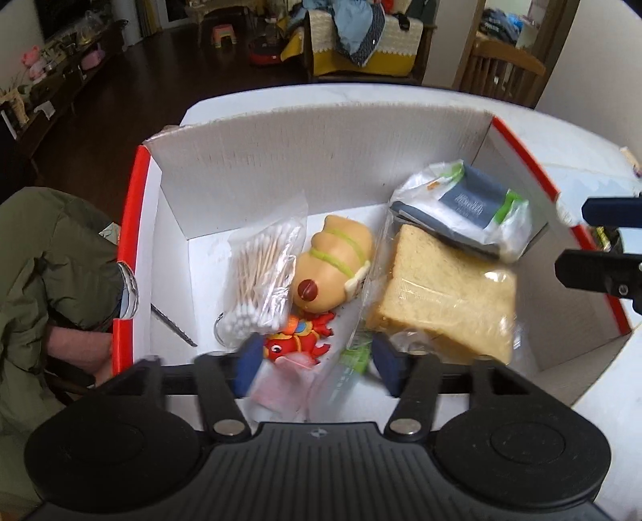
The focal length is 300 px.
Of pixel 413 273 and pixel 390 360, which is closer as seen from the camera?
pixel 390 360

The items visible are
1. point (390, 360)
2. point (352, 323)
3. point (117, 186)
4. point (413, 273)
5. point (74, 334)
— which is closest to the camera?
point (390, 360)

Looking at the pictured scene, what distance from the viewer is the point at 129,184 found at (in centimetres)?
14.1

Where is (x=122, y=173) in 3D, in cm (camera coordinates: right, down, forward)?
(-103.6, -50.6, 130.2)

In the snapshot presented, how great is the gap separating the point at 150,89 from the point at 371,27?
1.705 meters

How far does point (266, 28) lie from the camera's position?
73.76 inches

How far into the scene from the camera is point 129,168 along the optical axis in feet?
4.345

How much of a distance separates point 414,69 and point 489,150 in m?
1.928

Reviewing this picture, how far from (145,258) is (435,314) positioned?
0.548 ft

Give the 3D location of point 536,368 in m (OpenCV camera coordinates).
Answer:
(0.193, 0.088, 0.204)

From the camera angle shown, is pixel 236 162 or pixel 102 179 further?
pixel 102 179

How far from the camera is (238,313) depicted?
7.38 inches

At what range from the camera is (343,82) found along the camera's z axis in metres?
1.663

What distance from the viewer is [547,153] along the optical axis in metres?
0.380

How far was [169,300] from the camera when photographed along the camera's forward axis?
0.170m

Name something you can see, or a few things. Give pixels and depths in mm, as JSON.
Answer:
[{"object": "pink-labelled tube", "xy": [281, 395], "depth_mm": 192}]

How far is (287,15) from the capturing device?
5.436ft

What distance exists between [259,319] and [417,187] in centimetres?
15.4
